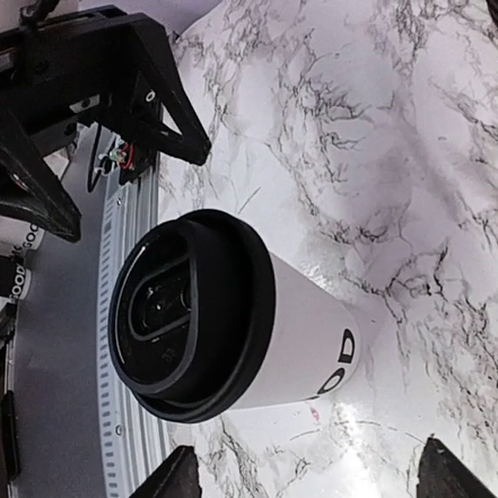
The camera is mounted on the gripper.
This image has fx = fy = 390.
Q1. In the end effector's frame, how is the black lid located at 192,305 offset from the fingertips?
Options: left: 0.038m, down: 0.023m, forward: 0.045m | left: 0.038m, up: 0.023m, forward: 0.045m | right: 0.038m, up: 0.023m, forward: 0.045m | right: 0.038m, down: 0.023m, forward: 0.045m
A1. left: 0.038m, up: 0.023m, forward: 0.045m

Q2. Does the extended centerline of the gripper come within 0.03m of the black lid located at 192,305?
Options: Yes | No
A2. No

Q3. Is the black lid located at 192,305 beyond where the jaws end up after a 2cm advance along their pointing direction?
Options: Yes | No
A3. Yes

